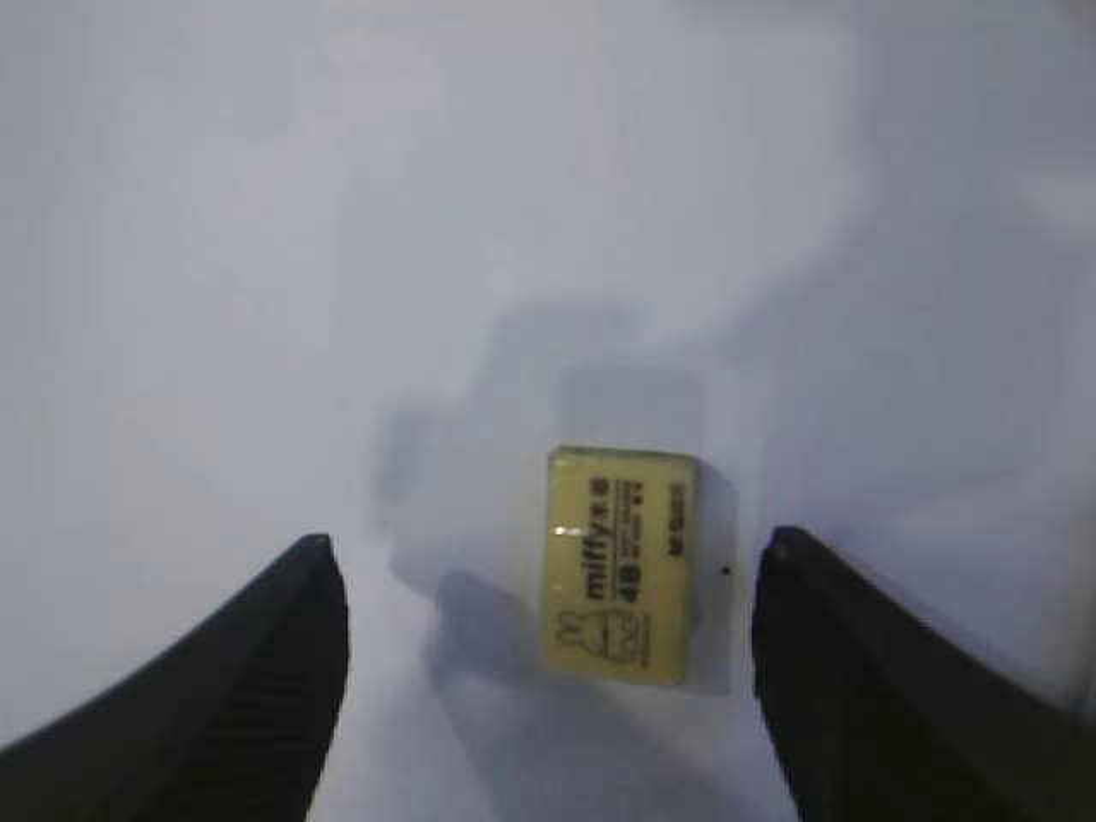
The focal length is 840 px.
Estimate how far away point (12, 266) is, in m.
0.154
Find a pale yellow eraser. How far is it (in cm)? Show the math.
Location: (622, 506)
Endpoints: (612, 677), (625, 452)
Span in the image = sqrt((625 - 612)^2 + (677 - 452)^2) = 225 px
Real span ≈ 3.2 cm
Distance = focal length * real span / span in the image = 840 * 3.2 / 225 = 11.9 cm
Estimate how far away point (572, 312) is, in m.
0.132
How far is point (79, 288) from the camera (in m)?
0.151
